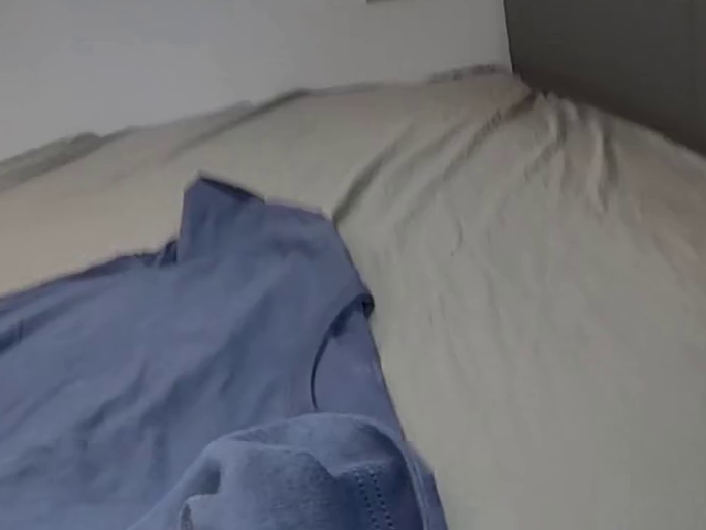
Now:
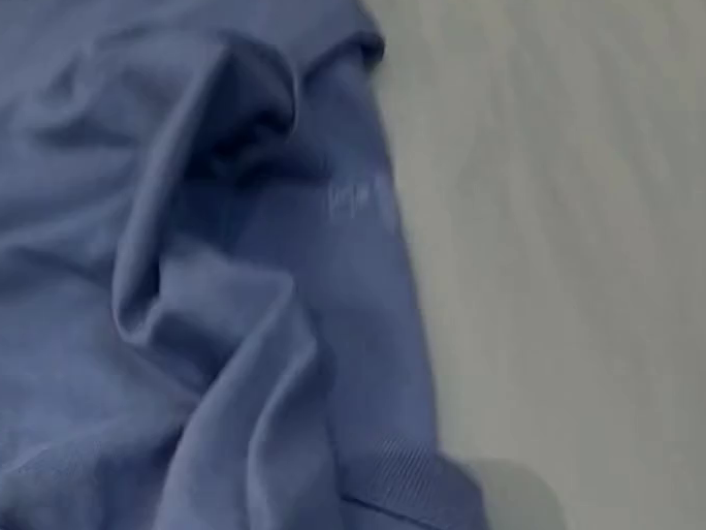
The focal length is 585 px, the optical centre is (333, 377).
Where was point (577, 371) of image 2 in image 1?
[461, 419]
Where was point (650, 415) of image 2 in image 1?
[493, 430]
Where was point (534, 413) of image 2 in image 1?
[443, 435]
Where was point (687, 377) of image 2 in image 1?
[512, 415]
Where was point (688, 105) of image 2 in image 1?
[535, 301]
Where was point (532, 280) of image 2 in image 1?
[443, 391]
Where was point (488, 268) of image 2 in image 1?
[425, 389]
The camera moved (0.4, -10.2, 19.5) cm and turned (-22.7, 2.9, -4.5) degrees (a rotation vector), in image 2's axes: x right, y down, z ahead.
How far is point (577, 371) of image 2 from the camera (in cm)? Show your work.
In image 1: (461, 419)
Lens distortion: too large to triangulate
Estimated depth ~ 13.2 cm
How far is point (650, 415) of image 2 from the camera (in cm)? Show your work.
In image 1: (493, 430)
Lens distortion: too large to triangulate
Estimated depth ~ 12.5 cm
